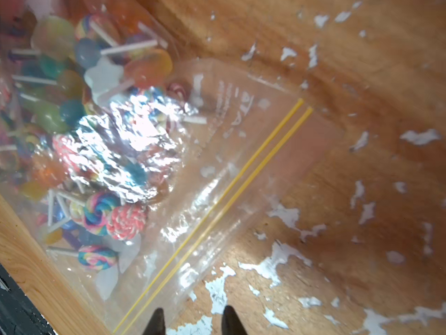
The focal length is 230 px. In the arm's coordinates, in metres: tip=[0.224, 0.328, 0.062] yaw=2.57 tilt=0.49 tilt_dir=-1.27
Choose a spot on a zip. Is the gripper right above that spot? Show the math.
Zip: pixel (230, 201)
Where the gripper would land: (227, 265)
Error right in the image: about 0.001 m
Error up in the image: about 0.037 m
Image right, in the arm's axes = (cos(yaw), sin(yaw)) = (cos(2.57), sin(2.57)) = (-0.841, 0.541)
Image up, in the arm's axes = (-sin(yaw), cos(yaw)) = (-0.541, -0.841)
Move = error right * image right + error up * image up = 0.001 * (-0.841, 0.541) + 0.037 * (-0.541, -0.841) = (-0.021, -0.031) m
Goal = tip + move = (0.224, 0.328) + (-0.021, -0.031) = (0.203, 0.297) m
Distance to move = sqrt((-0.021)^2 + (-0.031)^2) = 0.037 m
Lined up (within 0.02 m)? 0.037 >= 0.02, so no
